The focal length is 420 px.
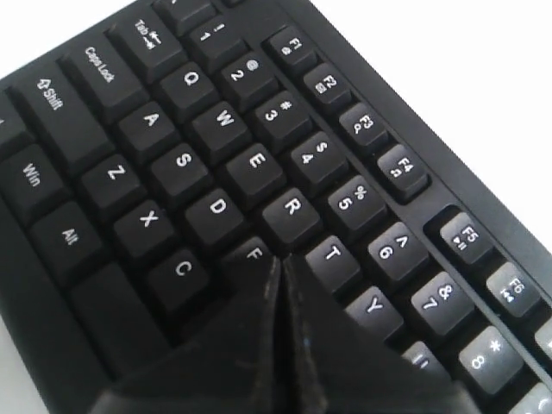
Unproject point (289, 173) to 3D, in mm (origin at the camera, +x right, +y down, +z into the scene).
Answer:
(5, -5, 138)

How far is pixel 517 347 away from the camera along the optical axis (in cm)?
12.2

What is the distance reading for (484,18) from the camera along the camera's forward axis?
0.608 ft

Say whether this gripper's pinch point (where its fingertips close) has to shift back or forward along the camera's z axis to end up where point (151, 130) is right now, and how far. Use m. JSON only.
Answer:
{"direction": "forward", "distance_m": 0.019}

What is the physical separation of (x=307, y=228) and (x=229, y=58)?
66 millimetres

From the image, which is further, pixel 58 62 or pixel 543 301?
pixel 58 62

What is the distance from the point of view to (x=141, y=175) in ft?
0.449

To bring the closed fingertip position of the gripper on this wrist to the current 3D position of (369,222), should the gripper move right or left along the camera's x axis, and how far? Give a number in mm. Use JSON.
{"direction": "right", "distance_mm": 28}

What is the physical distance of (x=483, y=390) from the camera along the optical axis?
0.383 feet

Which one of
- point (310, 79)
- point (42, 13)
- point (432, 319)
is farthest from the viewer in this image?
point (42, 13)

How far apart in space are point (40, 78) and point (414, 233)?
0.133m

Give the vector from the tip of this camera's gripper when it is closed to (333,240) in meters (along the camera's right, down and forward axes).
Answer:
(0.016, -0.018, 0.009)

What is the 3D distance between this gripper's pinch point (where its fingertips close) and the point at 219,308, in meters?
0.018

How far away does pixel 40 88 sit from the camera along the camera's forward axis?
143 millimetres

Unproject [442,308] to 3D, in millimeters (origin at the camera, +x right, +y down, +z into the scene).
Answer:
(48, 34, 124)

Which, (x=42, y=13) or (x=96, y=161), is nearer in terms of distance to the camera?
(x=96, y=161)

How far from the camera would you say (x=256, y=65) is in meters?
0.147

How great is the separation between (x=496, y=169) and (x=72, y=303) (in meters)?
0.154

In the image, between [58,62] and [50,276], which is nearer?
[50,276]

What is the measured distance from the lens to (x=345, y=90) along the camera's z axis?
144 mm

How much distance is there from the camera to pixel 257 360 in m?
0.064

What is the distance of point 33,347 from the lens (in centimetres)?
12.3

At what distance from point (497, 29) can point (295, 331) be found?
0.169 meters

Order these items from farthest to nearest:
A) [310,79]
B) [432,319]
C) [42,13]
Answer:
[42,13], [310,79], [432,319]

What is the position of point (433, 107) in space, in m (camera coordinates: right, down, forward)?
(0.063, -0.033, 0.171)

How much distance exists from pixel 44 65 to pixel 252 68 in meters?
0.071

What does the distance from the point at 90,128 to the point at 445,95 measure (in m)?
0.134
